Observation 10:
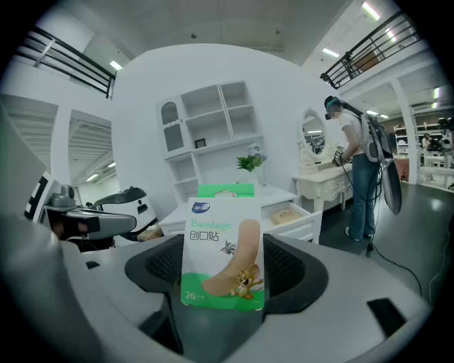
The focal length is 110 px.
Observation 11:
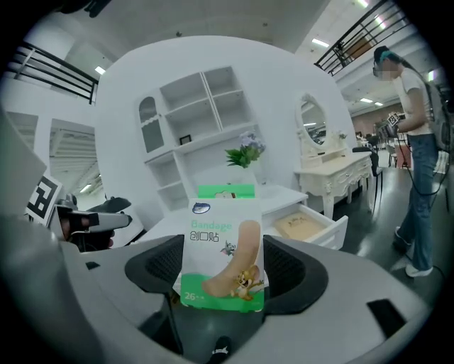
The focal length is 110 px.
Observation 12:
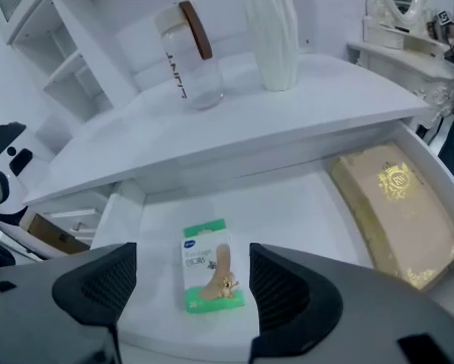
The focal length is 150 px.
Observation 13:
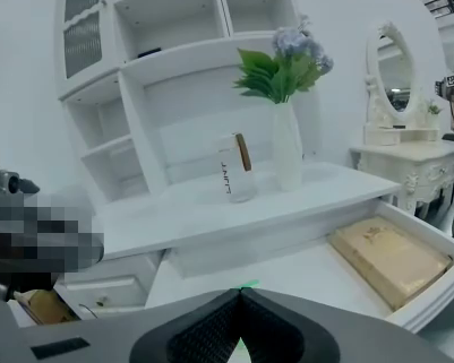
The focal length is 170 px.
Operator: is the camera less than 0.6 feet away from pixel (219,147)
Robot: No.
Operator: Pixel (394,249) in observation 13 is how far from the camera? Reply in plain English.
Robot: 0.7 feet, roughly.
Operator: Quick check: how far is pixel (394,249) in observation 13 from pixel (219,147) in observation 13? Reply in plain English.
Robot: Close to 1.4 feet.
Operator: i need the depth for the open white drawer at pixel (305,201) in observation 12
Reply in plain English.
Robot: 0.8 feet or so.
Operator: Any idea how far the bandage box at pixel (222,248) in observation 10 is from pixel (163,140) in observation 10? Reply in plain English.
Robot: 3.8 feet
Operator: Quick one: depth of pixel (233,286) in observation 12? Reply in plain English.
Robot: Maybe 0.6 feet.
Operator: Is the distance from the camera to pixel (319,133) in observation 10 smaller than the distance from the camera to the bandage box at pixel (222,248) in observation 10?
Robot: No.
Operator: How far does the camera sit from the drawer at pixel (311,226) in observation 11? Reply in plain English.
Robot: The drawer at pixel (311,226) in observation 11 sits about 1.2 feet away.
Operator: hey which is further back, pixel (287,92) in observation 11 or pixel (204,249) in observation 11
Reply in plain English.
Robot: Probably pixel (287,92) in observation 11.
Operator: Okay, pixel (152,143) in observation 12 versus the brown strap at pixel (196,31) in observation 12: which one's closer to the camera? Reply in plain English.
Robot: The nearer one is the brown strap at pixel (196,31) in observation 12.
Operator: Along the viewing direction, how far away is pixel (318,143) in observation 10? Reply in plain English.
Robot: 4.0 feet, roughly.
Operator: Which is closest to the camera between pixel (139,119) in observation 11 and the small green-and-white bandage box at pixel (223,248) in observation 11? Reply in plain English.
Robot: The nearer one is the small green-and-white bandage box at pixel (223,248) in observation 11.
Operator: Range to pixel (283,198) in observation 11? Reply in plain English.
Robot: It's roughly 1.8 feet from the lens.
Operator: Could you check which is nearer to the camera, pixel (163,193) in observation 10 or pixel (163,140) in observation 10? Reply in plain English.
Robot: Pixel (163,140) in observation 10 is in front.
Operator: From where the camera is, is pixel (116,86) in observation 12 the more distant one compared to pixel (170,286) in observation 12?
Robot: Yes.
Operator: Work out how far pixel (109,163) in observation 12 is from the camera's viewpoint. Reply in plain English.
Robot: Roughly 0.6 feet from the viewpoint.
